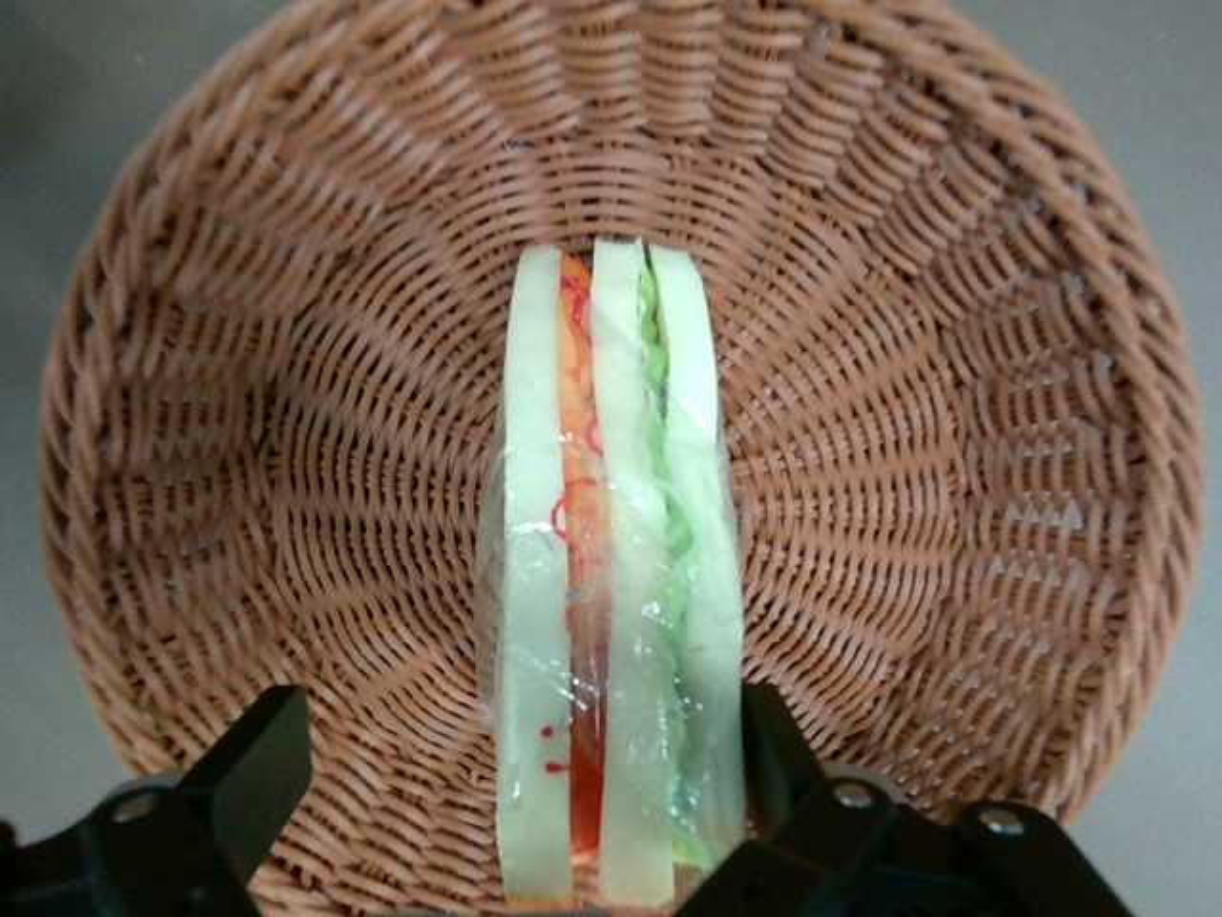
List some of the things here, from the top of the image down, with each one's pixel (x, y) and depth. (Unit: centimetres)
brown wicker basket: [961, 402]; 22.0 cm
wrapped sandwich: [611, 633]; 13.8 cm

